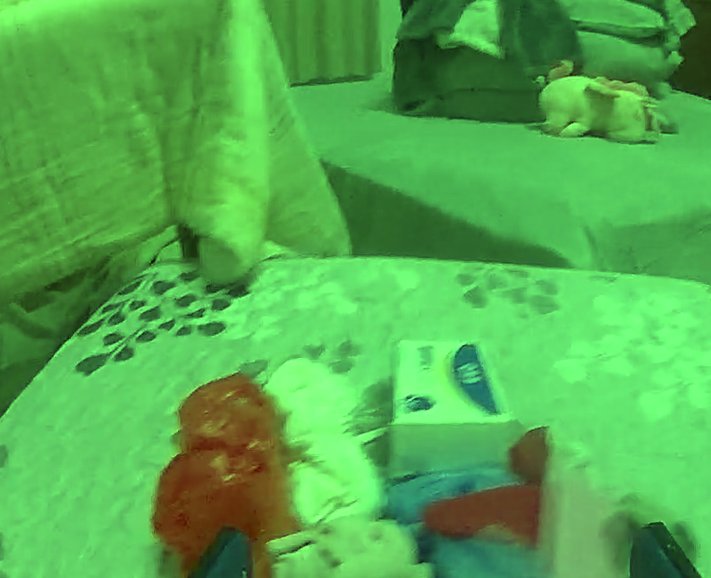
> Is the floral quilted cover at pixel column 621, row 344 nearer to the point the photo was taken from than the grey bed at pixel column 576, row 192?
Yes.
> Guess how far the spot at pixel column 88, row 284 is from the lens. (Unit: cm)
Roughly 167.7 centimetres.
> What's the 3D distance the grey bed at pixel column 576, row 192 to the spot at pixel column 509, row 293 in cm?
Roughly 42.2 centimetres.
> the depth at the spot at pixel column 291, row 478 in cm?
Roughly 24.1 centimetres.
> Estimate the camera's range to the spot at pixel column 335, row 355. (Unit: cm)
Roughly 38.2 centimetres.
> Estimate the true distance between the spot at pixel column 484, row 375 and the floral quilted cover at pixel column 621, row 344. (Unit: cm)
Roughly 14.7 centimetres.
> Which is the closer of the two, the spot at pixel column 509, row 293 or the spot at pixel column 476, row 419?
The spot at pixel column 476, row 419.
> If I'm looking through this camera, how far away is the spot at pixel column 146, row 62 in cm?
Roughly 45.9 centimetres.
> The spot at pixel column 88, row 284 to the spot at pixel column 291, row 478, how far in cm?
Roughly 167.7 centimetres.
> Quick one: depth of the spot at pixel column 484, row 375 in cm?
Roughly 28.5 centimetres.
